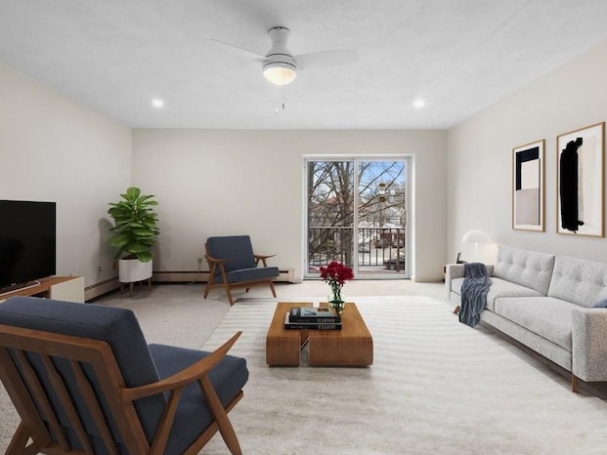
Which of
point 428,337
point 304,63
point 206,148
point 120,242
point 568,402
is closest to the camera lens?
point 568,402

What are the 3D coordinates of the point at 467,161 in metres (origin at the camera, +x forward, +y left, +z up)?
(5.02, -2.55, 1.03)

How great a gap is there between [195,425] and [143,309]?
10.5ft

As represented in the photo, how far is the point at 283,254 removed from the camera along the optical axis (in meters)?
5.68

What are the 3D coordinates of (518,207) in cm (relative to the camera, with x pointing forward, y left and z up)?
(383, -255, 24)

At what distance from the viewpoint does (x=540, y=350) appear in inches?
95.6

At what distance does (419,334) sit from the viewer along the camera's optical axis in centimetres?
319

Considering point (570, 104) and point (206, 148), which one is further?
point (206, 148)

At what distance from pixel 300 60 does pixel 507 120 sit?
2.93 m

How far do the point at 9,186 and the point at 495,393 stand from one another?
4598 mm

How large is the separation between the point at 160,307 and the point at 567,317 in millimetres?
4202

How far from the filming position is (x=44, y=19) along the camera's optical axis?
2.44 meters

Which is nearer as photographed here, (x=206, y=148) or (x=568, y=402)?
(x=568, y=402)

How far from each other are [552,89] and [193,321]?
14.8 feet

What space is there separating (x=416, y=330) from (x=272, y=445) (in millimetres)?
2097

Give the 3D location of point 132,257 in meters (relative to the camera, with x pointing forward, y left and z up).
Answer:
(4.85, 2.55, -0.44)

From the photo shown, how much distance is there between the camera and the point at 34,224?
10.5 feet

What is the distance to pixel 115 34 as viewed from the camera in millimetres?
2655

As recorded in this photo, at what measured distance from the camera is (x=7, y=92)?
3.22m

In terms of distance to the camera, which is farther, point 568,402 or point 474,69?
point 474,69

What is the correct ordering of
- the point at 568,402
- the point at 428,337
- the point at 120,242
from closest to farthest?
the point at 568,402
the point at 428,337
the point at 120,242

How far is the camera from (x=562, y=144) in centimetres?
318

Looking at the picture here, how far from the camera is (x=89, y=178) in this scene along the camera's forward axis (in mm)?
4446
